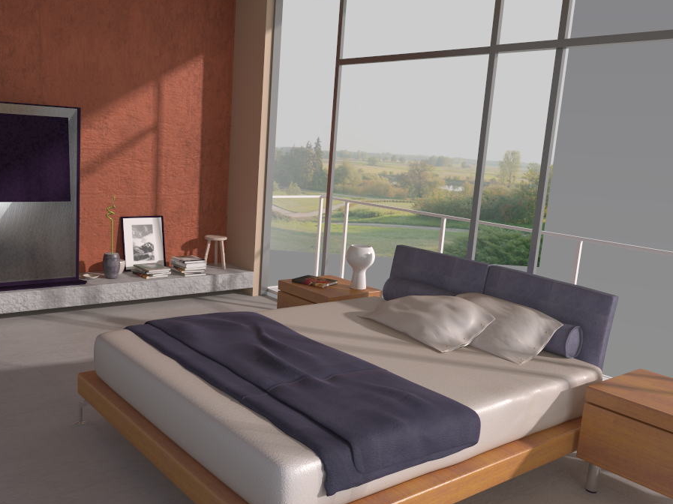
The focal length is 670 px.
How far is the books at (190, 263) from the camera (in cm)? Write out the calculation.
Edges: (170, 262), (206, 264)
Physical size ≈ 37.4 cm
Apparent size = √((206 − 170)² + (264 − 262)²) = 36 px
Depth = focal length × physical size / apparent size = 670 × 37.4 / 36 = 696.1 cm
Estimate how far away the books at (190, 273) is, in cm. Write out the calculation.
Edges: (171, 272), (206, 274)
Physical size ≈ 36.2 cm
Apparent size = √((206 − 171)² + (274 − 272)²) = 35 px
Depth = focal length × physical size / apparent size = 670 × 36.2 / 35 = 693.0 cm
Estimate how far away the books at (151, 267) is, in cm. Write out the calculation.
Edges: (136, 269), (168, 267)
Physical size ≈ 32.6 cm
Apparent size = √((168 − 136)² + (269 − 267)²) = 32 px
Depth = focal length × physical size / apparent size = 670 × 32.6 / 32 = 682.6 cm
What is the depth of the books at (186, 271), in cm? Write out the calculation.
Edges: (172, 270), (206, 273)
Physical size ≈ 34.8 cm
Apparent size = √((206 − 172)² + (273 − 270)²) = 34 px
Depth = focal length × physical size / apparent size = 670 × 34.8 / 34 = 685.8 cm
